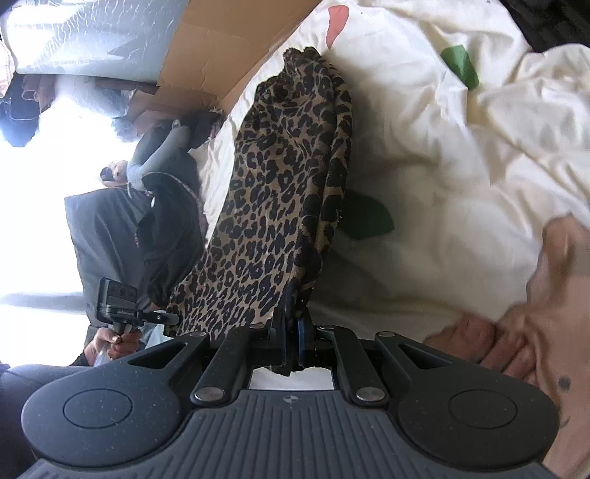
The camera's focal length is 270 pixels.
The distance between the lens and pixel [170, 176] is 68.1 cm.
Between pixel [191, 262] and pixel [222, 377], the one closer to the camera is pixel [222, 377].
The image puts pixel [249, 413] at a depth of 4.9 cm.
From where the picture was taken, pixel [405, 49] is about 18.9 cm away.
Of pixel [183, 350] and pixel [378, 23], the camera is farther from pixel [378, 23].
